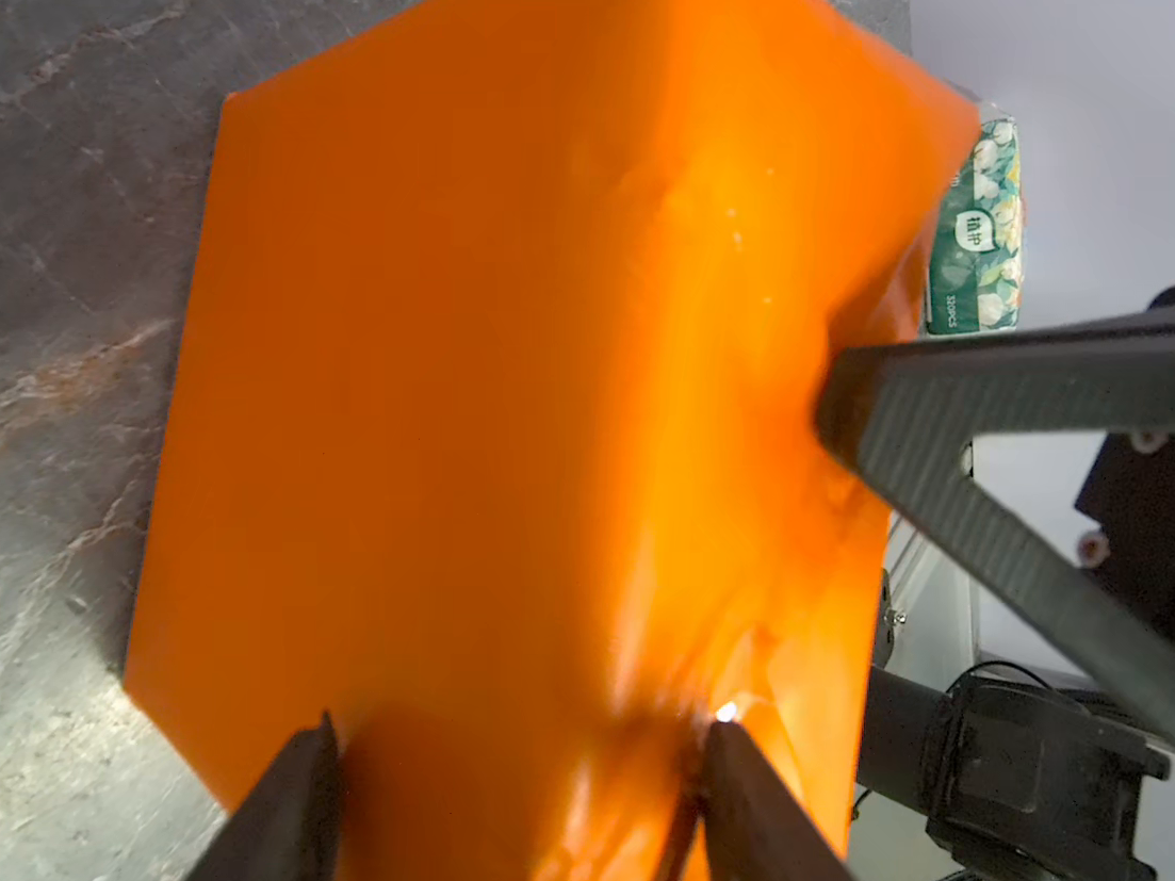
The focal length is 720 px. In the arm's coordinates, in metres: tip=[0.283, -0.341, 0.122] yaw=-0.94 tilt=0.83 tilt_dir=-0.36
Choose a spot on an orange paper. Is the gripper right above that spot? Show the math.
Orange paper: at (511, 535)
Spot straight below the gripper: (493, 779)
Gap right in the picture ≈ -0.004 m
Gap up in the picture ≈ 0.032 m
Picture right, in the arm's axes = (cos(yaw), sin(yaw)) = (cos(-0.94), sin(-0.94)) = (0.590, -0.808)
Picture up, in the arm's axes = (-sin(yaw), cos(yaw)) = (0.808, 0.590)
Move = gap right * picture right + gap up * picture up = -0.004 * (0.590, -0.808) + 0.032 * (0.808, 0.590) = (0.023, 0.022) m
Target = tip + move = (0.283, -0.341) + (0.023, 0.022) = (0.306, -0.319) m
Distance to move = sqrt(0.023^2 + 0.022^2) = 0.032 m
Lined up (within 0.02 m)? 0.032 >= 0.02, so no
